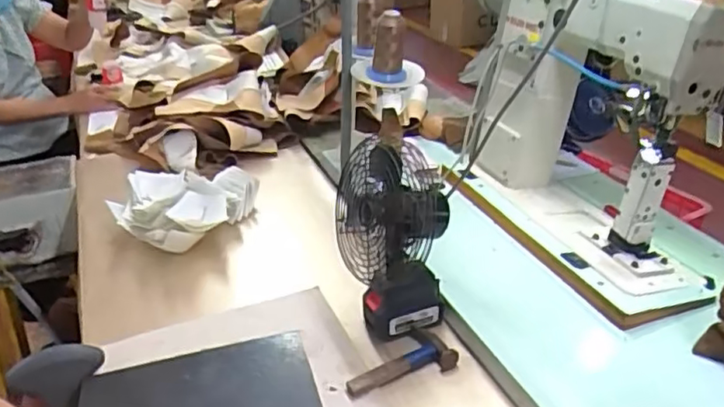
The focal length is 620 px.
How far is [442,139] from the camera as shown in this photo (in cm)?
145.8

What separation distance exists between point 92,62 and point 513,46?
4.483 feet

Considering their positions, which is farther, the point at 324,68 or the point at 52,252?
the point at 324,68

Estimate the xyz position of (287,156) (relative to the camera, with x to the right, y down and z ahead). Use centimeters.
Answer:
(-17.4, -11.0, 146.6)

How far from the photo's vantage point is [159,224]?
111.3 centimetres

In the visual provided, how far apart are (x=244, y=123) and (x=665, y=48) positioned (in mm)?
915

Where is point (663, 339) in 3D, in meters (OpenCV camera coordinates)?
(0.431, 0.194, 0.891)

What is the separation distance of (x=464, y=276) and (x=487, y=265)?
5.6 centimetres

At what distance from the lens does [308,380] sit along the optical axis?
0.85 metres

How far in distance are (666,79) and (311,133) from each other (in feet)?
2.77

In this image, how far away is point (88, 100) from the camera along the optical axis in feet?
5.79

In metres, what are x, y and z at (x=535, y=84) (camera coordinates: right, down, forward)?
(0.319, -0.219, 1.145)

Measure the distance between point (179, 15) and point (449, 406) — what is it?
208.6 cm

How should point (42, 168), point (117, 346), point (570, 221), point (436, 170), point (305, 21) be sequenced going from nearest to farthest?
point (117, 346) → point (570, 221) → point (436, 170) → point (42, 168) → point (305, 21)

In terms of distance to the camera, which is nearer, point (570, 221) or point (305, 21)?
point (570, 221)

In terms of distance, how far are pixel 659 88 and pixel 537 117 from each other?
294mm

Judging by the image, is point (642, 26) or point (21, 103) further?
point (21, 103)

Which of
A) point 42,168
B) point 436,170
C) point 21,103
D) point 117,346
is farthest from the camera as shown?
point 21,103

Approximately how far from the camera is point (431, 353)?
886 millimetres

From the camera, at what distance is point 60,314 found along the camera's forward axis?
2056mm

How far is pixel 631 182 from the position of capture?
39.70 inches

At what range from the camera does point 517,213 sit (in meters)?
1.16

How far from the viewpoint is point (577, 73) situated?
115.2 cm
